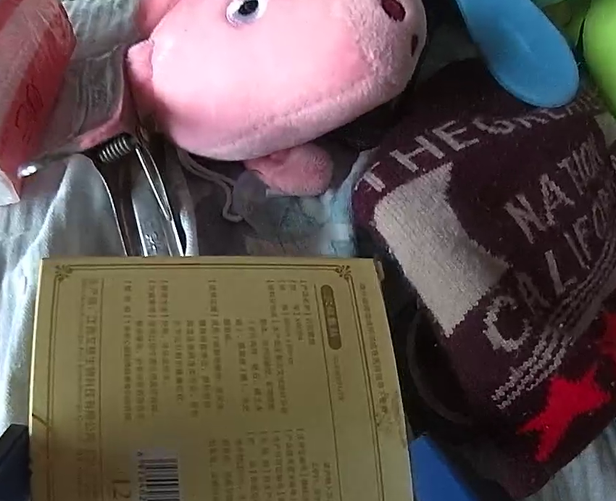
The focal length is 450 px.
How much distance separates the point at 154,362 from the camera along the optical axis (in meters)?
0.103

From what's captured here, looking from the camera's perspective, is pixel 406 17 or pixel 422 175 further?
pixel 422 175

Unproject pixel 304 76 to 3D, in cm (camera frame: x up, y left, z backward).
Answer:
(5.1, 0.0, -12.4)

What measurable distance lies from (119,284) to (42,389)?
0.035 m

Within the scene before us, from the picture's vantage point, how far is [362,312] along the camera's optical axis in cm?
12.8

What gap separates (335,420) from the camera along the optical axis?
0.362 ft

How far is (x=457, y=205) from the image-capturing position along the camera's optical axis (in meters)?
0.142

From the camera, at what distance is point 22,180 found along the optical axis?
152 mm

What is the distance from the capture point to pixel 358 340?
4.86 inches

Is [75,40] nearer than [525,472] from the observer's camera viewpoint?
No

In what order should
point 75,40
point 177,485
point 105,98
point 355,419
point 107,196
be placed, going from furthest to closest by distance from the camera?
point 75,40
point 107,196
point 105,98
point 355,419
point 177,485

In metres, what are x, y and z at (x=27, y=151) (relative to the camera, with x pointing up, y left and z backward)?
(0.045, 0.114, -0.156)

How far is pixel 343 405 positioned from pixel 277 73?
0.096 m

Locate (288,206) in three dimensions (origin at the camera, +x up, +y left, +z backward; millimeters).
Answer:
(17, 7, -175)

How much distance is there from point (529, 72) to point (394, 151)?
0.294 ft

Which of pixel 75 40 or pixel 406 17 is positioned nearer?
pixel 406 17

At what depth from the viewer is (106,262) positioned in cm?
11.1

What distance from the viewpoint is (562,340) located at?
0.120m

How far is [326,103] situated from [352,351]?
0.072 metres

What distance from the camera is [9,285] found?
0.463ft

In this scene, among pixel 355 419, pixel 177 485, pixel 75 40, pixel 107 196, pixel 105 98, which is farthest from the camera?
pixel 75 40

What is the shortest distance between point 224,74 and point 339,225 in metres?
0.073
